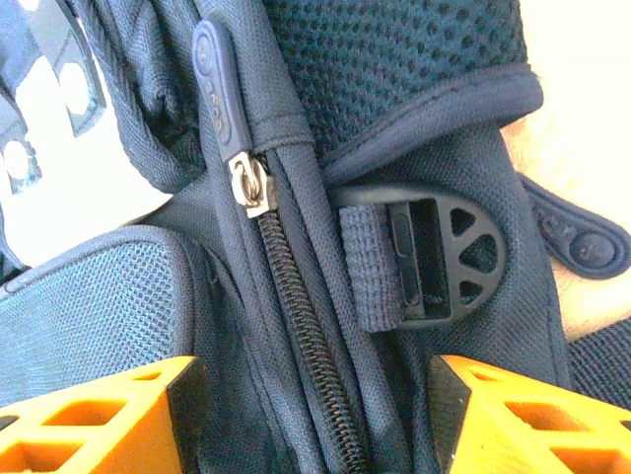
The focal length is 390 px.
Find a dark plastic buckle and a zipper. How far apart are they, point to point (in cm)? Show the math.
Dark plastic buckle: at (450, 247), depth: about 7.7 cm
Zipper: at (213, 56), depth: about 7.8 cm
Gap in the image plane: about 6.1 cm
Depth gap = 7.8 - 7.7 = 0.1 cm
Distance = sqrt(gap in the image plane^2 + depth gap^2) = sqrt(6.1^2 + 0.1^2) = 6.1 cm
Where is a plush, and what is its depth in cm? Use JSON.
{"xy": [570, 147], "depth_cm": 8.8}
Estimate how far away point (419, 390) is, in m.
0.09
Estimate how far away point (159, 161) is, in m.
0.10
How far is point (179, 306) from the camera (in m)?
0.10
